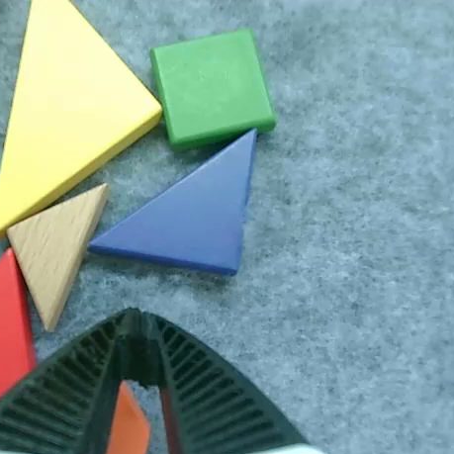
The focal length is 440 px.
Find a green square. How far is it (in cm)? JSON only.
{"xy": [210, 76], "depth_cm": 14.5}
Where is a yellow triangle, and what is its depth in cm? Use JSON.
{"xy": [82, 106], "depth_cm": 14.3}
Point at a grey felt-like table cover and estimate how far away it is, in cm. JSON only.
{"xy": [343, 314], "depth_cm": 14.1}
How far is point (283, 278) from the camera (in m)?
0.143
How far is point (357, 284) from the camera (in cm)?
14.2
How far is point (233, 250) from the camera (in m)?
0.134
